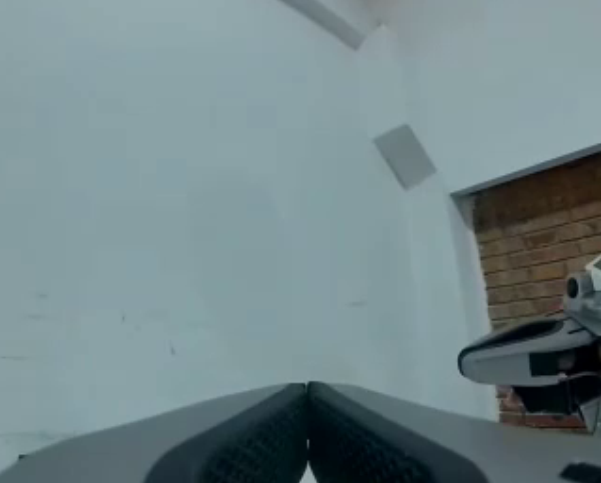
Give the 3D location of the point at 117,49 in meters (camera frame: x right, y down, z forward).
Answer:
(-0.388, -0.406, 0.478)

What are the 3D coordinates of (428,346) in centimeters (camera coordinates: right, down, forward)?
(46.8, 38.4, 95.1)

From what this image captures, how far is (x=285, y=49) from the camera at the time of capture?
0.833 m

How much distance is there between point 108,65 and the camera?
46.2 cm

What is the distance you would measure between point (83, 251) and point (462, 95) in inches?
50.41

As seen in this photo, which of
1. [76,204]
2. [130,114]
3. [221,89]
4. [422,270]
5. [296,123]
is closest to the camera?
[76,204]

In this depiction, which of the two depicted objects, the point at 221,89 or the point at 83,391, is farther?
the point at 221,89

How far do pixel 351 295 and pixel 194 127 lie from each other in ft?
1.889

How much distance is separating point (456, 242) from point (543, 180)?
43.1cm

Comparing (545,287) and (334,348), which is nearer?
(334,348)

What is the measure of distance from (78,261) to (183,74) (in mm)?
461

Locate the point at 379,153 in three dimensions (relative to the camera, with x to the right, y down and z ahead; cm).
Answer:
(30.8, -34.4, 106.2)

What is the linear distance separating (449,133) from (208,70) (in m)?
0.889

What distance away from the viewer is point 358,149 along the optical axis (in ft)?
3.177

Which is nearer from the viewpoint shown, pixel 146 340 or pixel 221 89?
pixel 146 340

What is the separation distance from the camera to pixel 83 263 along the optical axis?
392 mm

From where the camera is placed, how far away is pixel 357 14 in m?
1.162

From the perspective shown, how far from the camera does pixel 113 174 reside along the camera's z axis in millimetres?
447

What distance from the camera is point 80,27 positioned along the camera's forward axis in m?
0.426

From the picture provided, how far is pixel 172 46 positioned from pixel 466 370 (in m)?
0.805

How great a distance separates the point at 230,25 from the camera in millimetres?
700

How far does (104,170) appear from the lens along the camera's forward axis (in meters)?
0.436

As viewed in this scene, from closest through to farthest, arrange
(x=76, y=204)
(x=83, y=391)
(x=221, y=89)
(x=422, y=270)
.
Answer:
(x=83, y=391) → (x=76, y=204) → (x=221, y=89) → (x=422, y=270)
